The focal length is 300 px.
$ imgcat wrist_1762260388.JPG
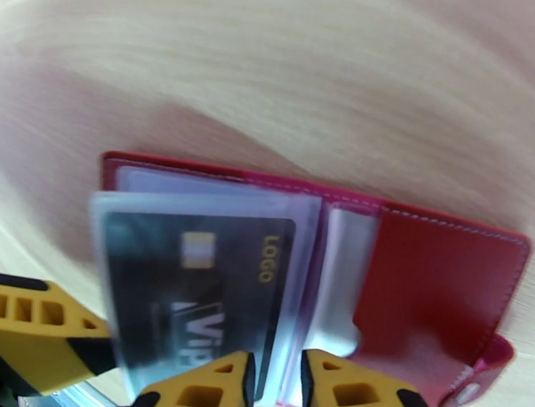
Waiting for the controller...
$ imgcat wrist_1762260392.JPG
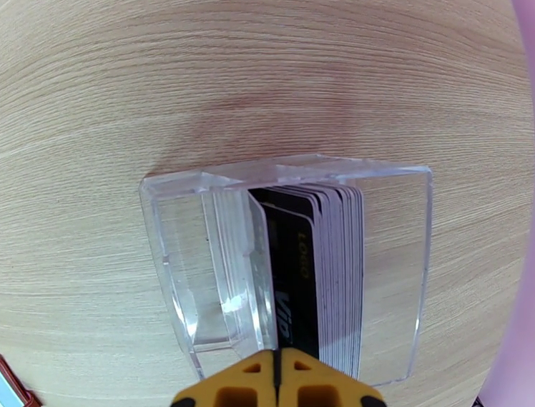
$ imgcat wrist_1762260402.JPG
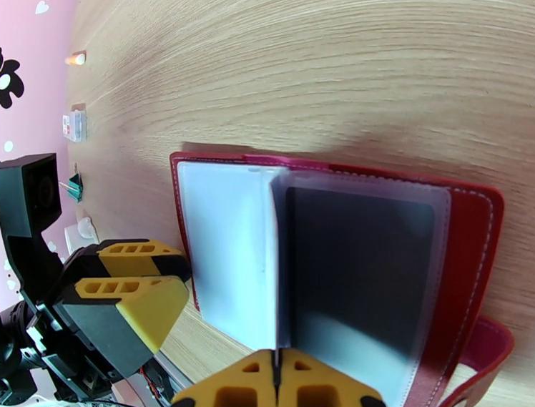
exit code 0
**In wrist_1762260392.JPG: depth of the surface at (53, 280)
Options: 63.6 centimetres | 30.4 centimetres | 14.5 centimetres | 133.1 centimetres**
14.5 centimetres

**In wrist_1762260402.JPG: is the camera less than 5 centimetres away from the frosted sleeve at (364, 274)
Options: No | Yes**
No

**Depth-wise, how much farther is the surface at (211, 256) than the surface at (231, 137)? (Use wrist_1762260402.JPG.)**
2.1 centimetres

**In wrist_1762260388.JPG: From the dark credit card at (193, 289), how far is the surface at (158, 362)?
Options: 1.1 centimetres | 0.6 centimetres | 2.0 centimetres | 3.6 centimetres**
3.6 centimetres

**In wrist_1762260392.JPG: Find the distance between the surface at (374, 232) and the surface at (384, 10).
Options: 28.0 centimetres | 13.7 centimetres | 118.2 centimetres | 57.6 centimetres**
13.7 centimetres

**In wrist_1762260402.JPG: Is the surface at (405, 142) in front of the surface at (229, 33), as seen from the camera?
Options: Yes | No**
Yes

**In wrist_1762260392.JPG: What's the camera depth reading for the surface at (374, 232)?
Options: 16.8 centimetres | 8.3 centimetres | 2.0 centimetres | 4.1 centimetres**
16.8 centimetres

